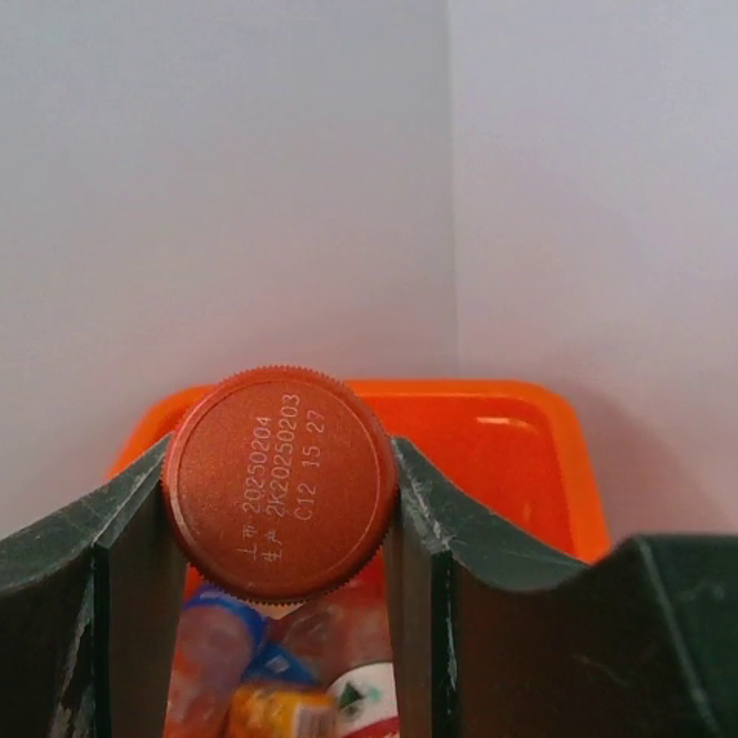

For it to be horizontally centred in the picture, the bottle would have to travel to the right.
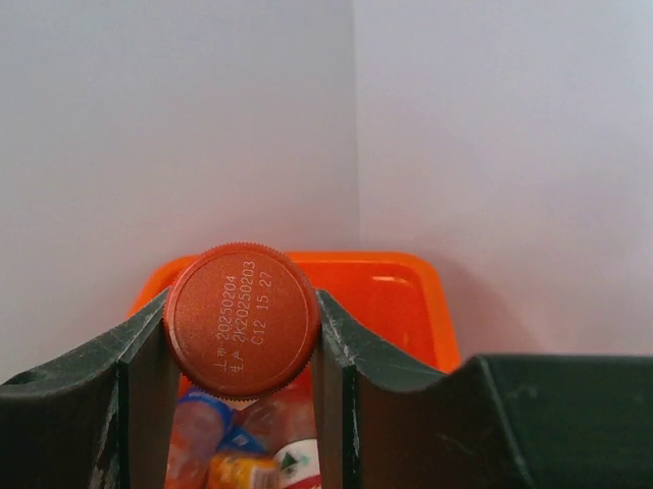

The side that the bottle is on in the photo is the left.
